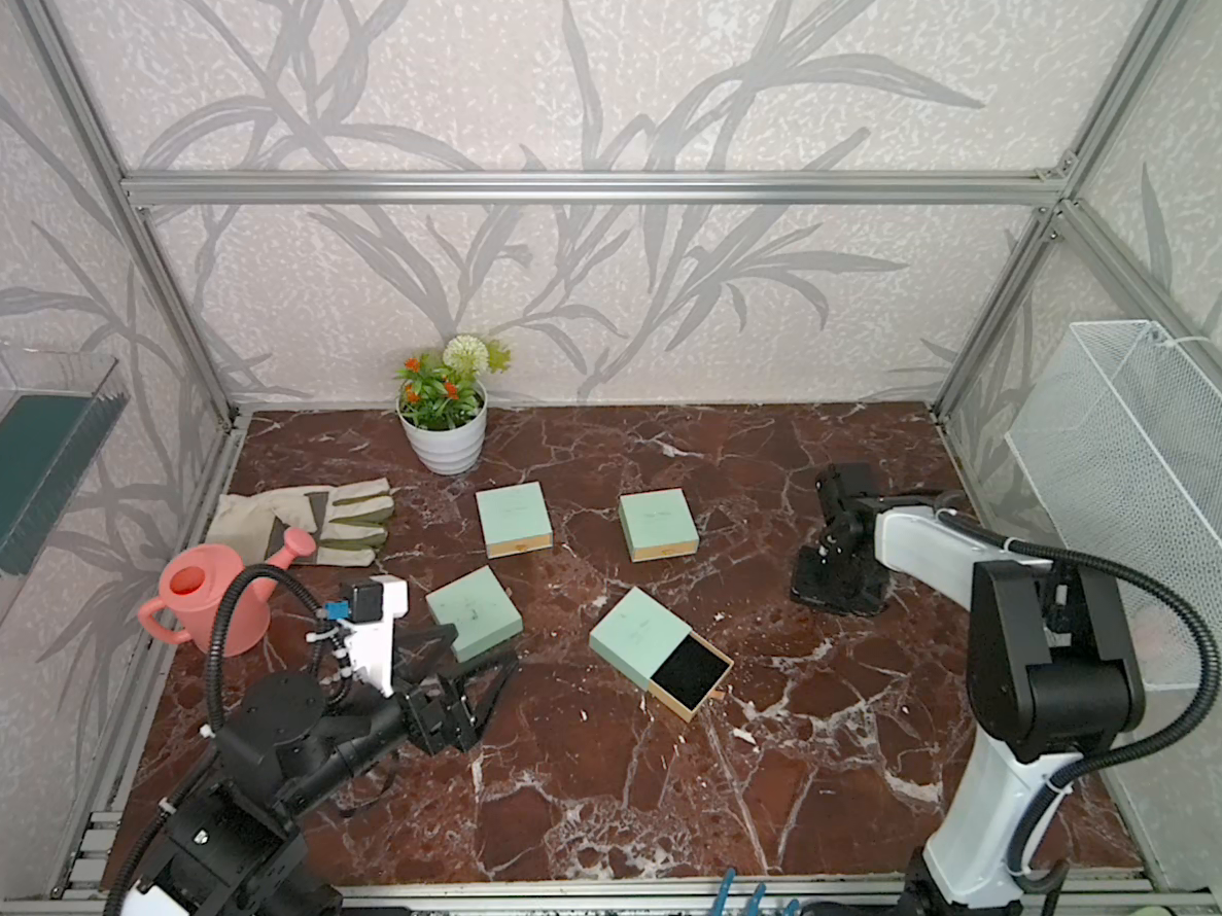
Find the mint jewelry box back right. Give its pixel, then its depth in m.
(659, 525), 1.055 m
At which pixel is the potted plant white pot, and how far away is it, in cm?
(458, 449), 109.5 cm
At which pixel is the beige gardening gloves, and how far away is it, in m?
(347, 522), 1.079 m
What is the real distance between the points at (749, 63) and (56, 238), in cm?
82.3
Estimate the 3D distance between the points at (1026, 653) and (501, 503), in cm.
69.1
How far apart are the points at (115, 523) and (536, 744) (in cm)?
61.5
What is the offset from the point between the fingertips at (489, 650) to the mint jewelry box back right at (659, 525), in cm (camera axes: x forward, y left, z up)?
37.2, -20.5, 8.8
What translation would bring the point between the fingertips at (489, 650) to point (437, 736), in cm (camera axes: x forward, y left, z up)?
-8.2, 3.5, -4.9
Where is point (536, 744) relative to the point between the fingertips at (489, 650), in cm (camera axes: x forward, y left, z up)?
20.5, -3.8, -15.8
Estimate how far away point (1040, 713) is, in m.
0.515
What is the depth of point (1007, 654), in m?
0.523
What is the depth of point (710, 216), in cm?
102.0
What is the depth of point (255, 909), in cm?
52.7
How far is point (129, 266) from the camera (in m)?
1.017
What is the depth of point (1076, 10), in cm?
82.8
